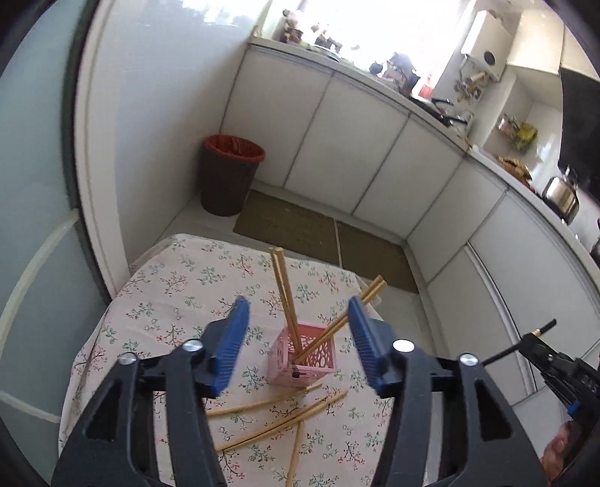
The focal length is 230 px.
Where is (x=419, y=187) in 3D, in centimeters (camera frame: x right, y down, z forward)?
(64.8, -31.5, 111.4)

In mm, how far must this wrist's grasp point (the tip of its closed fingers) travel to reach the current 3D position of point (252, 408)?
274

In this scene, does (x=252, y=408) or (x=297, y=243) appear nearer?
(x=252, y=408)

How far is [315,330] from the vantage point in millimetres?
331

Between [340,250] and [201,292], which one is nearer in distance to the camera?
[201,292]

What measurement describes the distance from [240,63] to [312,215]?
0.883 m

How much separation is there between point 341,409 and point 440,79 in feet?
6.262

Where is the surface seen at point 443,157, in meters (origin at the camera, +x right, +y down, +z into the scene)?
(0.757, -0.463, 0.983)

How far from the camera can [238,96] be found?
873 millimetres

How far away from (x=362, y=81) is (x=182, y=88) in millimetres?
736

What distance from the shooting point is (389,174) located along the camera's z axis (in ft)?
3.572

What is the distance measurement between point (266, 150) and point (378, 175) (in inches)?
22.76

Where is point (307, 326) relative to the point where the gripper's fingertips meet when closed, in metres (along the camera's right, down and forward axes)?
(0.011, 0.085, 0.197)

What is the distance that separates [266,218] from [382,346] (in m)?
1.046

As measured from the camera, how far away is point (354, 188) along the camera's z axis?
3.817 ft

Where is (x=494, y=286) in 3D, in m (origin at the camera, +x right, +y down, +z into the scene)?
(0.748, 0.157, 0.648)

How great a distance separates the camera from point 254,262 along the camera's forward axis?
1.628 ft

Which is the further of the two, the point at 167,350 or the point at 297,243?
the point at 297,243

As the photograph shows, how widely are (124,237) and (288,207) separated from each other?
866 mm

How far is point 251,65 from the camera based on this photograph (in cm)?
77.6

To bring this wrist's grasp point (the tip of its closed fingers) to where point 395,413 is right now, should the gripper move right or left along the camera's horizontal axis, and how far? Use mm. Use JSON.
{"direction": "right", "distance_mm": 28}

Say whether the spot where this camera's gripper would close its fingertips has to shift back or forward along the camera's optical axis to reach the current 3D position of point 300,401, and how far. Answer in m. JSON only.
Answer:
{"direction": "forward", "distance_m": 0.190}

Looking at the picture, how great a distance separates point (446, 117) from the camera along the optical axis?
0.900 m

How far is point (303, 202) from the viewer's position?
1.252m

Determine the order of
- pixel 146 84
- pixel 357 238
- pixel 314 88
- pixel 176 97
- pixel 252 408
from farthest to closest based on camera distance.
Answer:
1. pixel 357 238
2. pixel 314 88
3. pixel 176 97
4. pixel 146 84
5. pixel 252 408

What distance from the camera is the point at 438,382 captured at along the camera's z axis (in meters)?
0.061

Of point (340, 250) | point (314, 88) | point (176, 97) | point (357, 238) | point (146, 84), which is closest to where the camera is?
point (146, 84)
